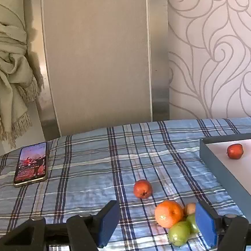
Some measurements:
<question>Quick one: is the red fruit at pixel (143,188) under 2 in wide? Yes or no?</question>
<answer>yes</answer>
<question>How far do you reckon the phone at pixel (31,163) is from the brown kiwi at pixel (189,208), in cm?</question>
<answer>approx. 35.9 cm</answer>
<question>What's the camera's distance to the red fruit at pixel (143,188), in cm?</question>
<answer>approx. 33.5 cm</answer>
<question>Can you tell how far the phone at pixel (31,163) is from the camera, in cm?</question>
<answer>approx. 42.7 cm</answer>
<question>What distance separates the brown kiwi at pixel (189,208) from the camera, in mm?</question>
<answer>approx. 300 mm</answer>
